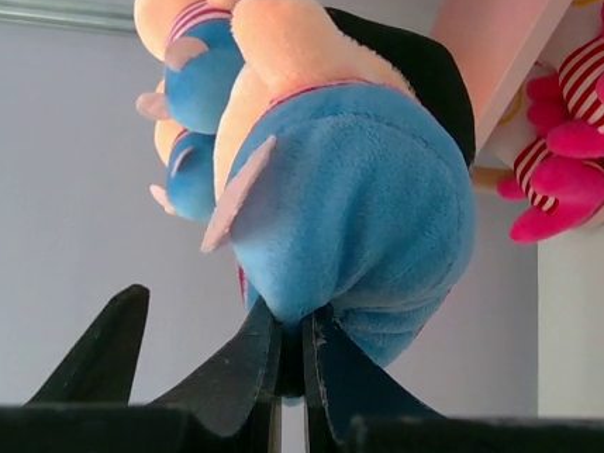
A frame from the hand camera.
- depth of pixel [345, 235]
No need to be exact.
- 12cm
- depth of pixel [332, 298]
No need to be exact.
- 13cm
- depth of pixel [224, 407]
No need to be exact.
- 7cm
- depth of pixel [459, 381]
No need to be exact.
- 72cm
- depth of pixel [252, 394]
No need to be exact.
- 8cm
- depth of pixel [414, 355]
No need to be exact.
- 72cm
